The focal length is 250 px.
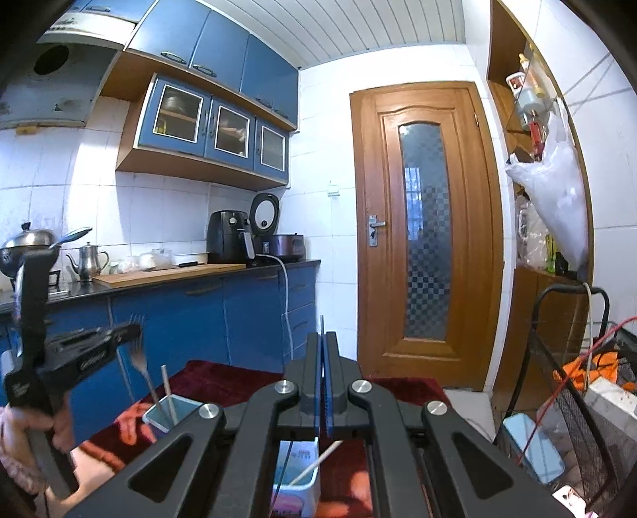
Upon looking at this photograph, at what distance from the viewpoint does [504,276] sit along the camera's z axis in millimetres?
1057

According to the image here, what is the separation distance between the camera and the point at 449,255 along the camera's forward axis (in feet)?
3.961

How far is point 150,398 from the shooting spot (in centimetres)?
35.1

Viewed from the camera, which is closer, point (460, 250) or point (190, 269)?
point (190, 269)

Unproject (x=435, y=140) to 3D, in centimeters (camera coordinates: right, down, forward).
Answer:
(67.6, -78.8, 114.1)

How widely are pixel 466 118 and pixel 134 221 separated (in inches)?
75.39

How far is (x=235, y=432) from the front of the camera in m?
0.062

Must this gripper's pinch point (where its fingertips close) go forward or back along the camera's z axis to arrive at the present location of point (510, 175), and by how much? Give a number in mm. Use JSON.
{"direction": "forward", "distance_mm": 304}

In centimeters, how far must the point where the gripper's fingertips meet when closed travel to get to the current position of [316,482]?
16.8

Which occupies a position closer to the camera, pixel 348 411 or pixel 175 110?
pixel 348 411

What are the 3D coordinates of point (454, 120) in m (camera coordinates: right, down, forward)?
(0.796, -0.920, 1.056)

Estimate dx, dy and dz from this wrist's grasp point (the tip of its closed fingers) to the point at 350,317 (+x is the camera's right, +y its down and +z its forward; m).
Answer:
(0.199, 0.222, 1.409)

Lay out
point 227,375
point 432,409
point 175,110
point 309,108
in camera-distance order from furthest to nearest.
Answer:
point 309,108
point 175,110
point 227,375
point 432,409

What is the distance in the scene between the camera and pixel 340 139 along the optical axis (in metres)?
1.418

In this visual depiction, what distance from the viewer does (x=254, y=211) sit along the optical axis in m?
1.465

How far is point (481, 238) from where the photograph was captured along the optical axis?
1103 millimetres

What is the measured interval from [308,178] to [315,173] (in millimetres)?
60

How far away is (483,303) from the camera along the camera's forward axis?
44.53 inches

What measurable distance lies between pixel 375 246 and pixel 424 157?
0.616 meters

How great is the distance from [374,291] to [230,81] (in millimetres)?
1475

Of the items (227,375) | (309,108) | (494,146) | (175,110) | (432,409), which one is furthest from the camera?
(309,108)

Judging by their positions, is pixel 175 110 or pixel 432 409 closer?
pixel 432 409

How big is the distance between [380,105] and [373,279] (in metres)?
1.115

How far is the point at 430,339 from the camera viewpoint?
1.303 m

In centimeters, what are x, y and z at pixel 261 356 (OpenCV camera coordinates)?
(-28.6, 39.1, 114.4)

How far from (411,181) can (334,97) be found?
33.43 inches

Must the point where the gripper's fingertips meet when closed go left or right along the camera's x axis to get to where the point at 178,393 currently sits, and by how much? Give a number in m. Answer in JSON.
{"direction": "left", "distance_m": 0.284}
